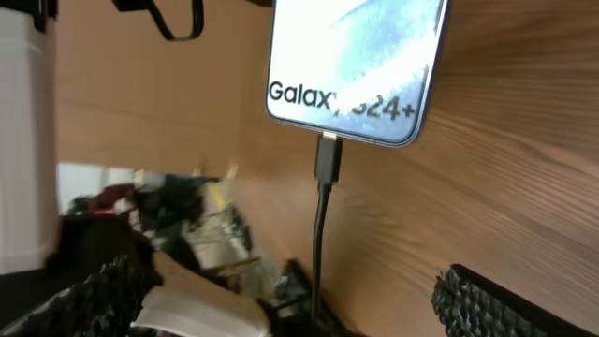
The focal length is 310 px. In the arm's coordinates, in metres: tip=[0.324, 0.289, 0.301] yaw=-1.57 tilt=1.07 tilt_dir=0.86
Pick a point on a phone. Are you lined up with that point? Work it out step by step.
Phone: at (354, 47)
Going straight down, the gripper lands at: (573, 243)
Error right in the image: about 0.009 m, ignoring height (the point only appears left of the landing spot because of the viewpoint)
Error up in the image: about 0.082 m
Image right, in the arm's axes = (cos(yaw), sin(yaw)) = (cos(-1.57), sin(-1.57)) = (0.001, -1.000)
Image up, in the arm's axes = (-sin(yaw), cos(yaw)) = (1.000, 0.001)
Move = error right * image right + error up * image up = 0.009 * (0.001, -1.000) + 0.082 * (1.000, 0.001) = (0.082, -0.009) m
Target = tip + move = (0.324, 0.289) + (0.082, -0.009) = (0.406, 0.280) m
Length of the move = sqrt(0.082^2 + (-0.009)^2) = 0.082 m
Lined up (within 0.02 m)? 0.082 >= 0.02, so no
